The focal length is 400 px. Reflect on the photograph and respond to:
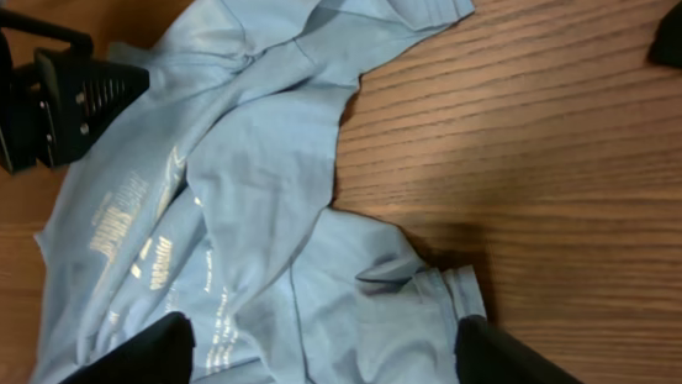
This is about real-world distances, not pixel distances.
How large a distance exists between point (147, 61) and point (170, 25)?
3.6 cm

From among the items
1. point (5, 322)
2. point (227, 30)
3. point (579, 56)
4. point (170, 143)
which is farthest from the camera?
point (5, 322)

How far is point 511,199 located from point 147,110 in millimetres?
287

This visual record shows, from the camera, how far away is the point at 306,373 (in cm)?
30.2

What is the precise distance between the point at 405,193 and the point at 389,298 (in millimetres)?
73

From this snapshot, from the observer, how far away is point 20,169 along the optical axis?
21.9 centimetres

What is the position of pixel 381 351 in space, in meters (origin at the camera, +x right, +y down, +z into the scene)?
(0.027, 0.108, 0.273)

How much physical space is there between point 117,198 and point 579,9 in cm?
36.1

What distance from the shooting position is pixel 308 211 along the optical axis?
300 millimetres

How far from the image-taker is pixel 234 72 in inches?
12.03

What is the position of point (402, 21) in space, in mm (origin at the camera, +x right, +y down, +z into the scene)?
(40, -112, 264)

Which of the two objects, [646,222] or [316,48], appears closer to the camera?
[646,222]

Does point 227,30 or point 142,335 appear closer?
point 142,335

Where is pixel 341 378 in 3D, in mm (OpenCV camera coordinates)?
(0, 132, 283)

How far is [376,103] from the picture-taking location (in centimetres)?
27.9

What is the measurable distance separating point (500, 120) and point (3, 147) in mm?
291

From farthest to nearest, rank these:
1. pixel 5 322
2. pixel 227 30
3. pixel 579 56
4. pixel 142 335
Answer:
1. pixel 5 322
2. pixel 227 30
3. pixel 579 56
4. pixel 142 335

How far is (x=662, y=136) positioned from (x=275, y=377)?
0.976 ft

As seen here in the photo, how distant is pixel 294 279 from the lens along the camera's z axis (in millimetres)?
311

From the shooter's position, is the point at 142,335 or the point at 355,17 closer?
the point at 142,335

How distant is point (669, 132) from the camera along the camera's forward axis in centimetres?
23.2

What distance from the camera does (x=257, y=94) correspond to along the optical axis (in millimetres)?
299

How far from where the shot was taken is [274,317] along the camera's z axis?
1.021 feet
